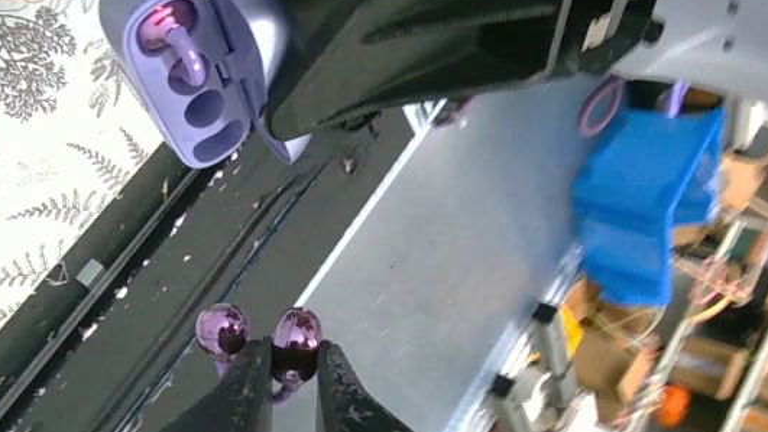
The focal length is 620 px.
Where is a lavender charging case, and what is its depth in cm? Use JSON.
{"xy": [206, 117], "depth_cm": 18.7}
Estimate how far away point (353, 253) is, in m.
0.467
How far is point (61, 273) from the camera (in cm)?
30.9
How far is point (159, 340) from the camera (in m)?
0.361
